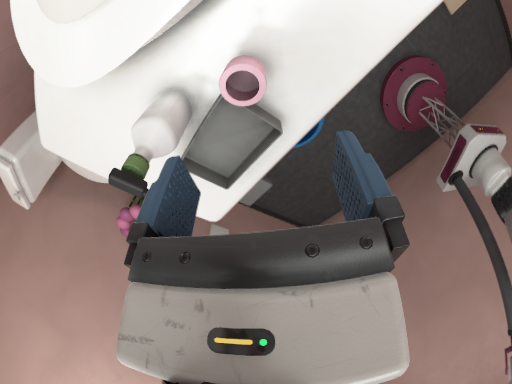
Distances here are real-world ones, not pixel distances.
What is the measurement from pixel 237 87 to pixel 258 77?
6.9 centimetres

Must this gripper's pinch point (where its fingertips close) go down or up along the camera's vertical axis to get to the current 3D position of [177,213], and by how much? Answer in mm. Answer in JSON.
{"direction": "down", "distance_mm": 29}

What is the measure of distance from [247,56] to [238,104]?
0.232 ft

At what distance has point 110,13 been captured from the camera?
0.114 meters

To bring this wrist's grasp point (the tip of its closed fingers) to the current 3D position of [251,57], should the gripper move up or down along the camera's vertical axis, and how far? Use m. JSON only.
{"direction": "up", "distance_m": 0.163}

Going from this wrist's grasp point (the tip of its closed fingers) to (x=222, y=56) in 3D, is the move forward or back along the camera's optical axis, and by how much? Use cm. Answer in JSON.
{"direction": "forward", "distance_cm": 11.7}

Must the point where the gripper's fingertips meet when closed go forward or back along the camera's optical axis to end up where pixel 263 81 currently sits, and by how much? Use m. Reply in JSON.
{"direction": "forward", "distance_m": 0.098}

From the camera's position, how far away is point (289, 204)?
1.899 meters

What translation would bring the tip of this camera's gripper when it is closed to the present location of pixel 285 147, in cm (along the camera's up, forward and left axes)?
(6.5, 24.4, -5.2)

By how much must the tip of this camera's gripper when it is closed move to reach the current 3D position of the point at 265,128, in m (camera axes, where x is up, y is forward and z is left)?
(0.090, 0.208, -0.014)

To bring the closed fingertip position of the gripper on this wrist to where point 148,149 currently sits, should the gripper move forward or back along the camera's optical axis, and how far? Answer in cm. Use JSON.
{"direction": "forward", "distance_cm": 9.1}

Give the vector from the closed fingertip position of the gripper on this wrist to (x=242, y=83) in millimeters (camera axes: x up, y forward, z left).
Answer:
(143, 147, 22)

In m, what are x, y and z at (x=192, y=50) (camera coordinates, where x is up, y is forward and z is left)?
(0.200, 0.237, 0.090)

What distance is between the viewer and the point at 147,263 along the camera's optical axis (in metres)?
0.068

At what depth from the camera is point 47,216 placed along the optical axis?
0.789 m

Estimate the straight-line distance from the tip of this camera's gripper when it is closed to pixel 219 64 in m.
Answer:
0.215

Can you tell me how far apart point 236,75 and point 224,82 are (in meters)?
0.053

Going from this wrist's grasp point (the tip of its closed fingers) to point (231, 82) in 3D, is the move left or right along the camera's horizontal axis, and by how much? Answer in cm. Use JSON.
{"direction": "left", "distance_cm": 3.8}

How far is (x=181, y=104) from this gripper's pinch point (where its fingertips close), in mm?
211

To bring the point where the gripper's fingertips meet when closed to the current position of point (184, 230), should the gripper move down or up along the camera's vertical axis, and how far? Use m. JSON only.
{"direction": "down", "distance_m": 0.040}
